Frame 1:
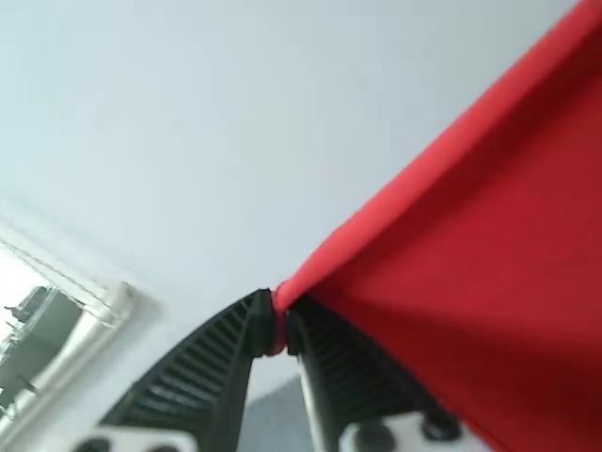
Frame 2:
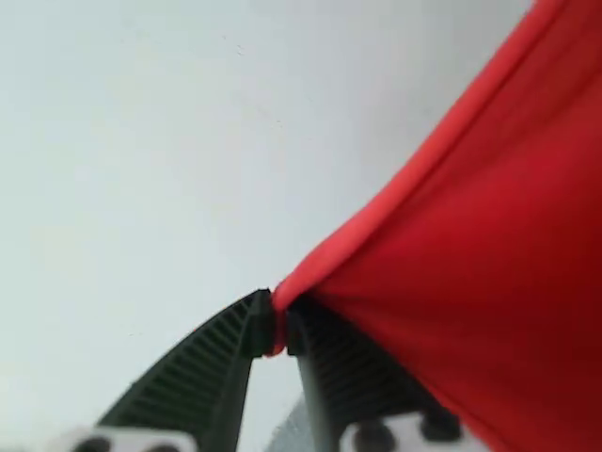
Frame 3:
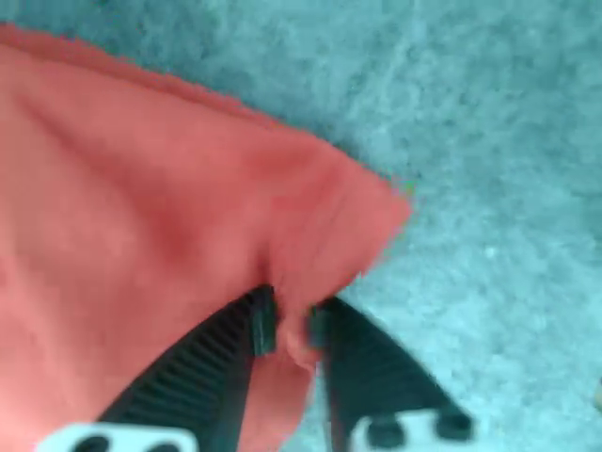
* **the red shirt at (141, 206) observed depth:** 4.4 inches
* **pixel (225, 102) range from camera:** 4.1 inches
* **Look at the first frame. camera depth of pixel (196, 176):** 19.1 inches
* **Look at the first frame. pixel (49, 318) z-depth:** 25.2 inches
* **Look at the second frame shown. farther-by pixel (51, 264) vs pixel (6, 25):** 3.1 inches
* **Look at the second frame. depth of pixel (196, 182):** 12.1 inches
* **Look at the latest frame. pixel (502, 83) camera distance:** 4.0 inches
